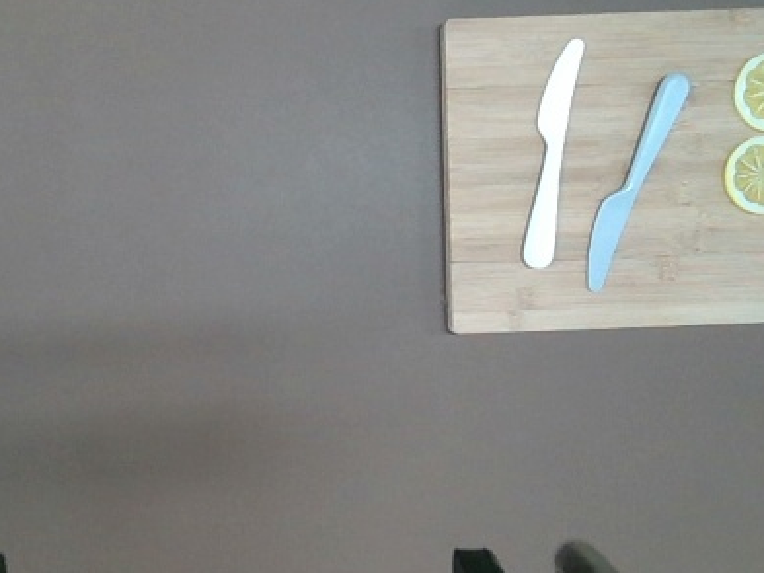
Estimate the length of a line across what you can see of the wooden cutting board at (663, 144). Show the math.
Real span ≈ 23.7 cm
Edges: (659, 13), (670, 325)
Span in the image = sqrt((670 - 659)^2 + (325 - 13)^2) = 312 px
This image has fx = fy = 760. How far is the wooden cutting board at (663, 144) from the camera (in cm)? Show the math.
Depth = focal length * real span / span in the image = 760 * 23.7 / 312 = 57.7 cm
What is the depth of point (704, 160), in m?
0.571
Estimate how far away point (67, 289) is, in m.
0.590
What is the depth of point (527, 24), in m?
0.564
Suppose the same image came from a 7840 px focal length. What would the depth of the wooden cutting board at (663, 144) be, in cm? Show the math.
Depth = focal length * real span / span in the image = 7840 * 23.7 / 312 = 595.5 cm
